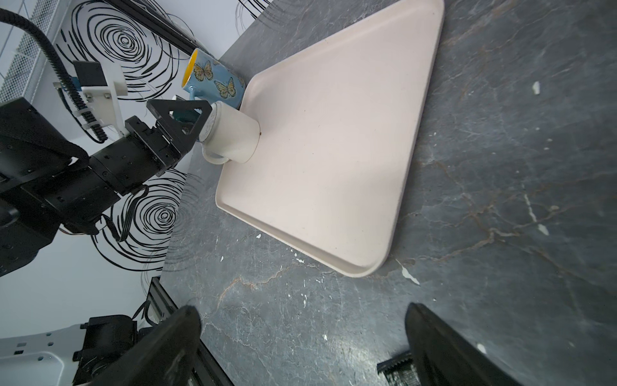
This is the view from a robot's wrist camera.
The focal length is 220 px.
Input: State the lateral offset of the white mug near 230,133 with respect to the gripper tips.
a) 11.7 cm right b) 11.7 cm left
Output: b)
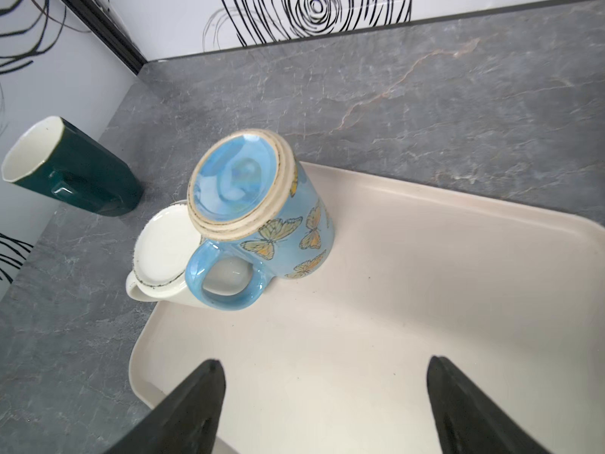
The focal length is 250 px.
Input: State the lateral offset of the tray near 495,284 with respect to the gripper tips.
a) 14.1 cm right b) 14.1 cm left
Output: a)
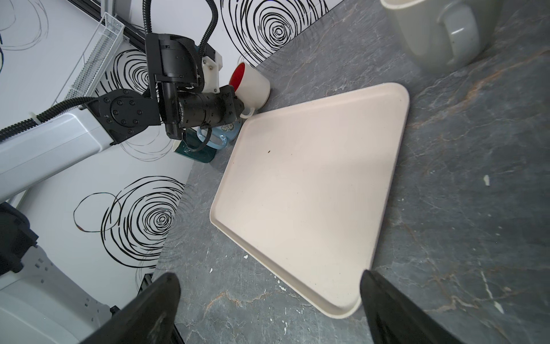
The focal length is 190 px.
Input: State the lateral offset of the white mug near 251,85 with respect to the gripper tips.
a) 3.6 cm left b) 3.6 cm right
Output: a)
